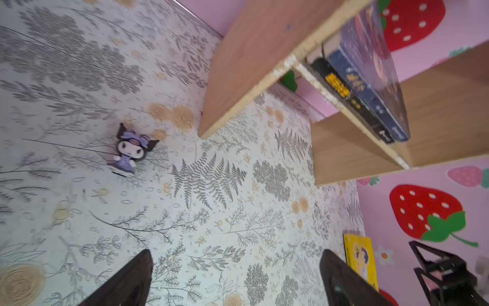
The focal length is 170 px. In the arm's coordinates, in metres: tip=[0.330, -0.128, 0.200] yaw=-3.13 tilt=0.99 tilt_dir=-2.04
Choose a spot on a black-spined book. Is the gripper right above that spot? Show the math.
Black-spined book: pixel (362, 113)
Spot straight below the gripper: (156, 243)
Offset right in the picture: about 0.171 m
Offset up in the picture: about 0.141 m
Picture right, in the arm's axes = (cos(yaw), sin(yaw)) = (cos(-3.13), sin(-3.13)) = (-1.000, -0.012)
Picture up, in the arm's axes = (-sin(yaw), cos(yaw)) = (0.012, -1.000)
Move = offset right * picture right + offset up * picture up = 0.171 * (-1.000, -0.012) + 0.141 * (0.012, -1.000) = (-0.169, -0.143) m
New position = tip + move = (0.330, -0.128) + (-0.169, -0.143) = (0.161, -0.271) m
Distance to move = sqrt((-0.169)^2 + (-0.143)^2) = 0.221 m
Lined up (within 0.02 m)? 0.221 >= 0.02, so no
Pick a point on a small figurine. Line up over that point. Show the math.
Small figurine: pixel (132, 150)
Spot straight below the gripper: (156, 243)
Offset right in the picture: about -0.053 m
Offset up in the picture: about 0.107 m
Picture right, in the arm's axes = (cos(yaw), sin(yaw)) = (cos(-3.13), sin(-3.13)) = (-1.000, -0.012)
Picture up, in the arm's axes = (-sin(yaw), cos(yaw)) = (0.012, -1.000)
Move = offset right * picture right + offset up * picture up = -0.053 * (-1.000, -0.012) + 0.107 * (0.012, -1.000) = (0.054, -0.106) m
New position = tip + move = (0.330, -0.128) + (0.054, -0.106) = (0.384, -0.234) m
Distance to move = sqrt(0.054^2 + (-0.106)^2) = 0.119 m
Already lined up (within 0.02 m)? 0.119 >= 0.02, so no
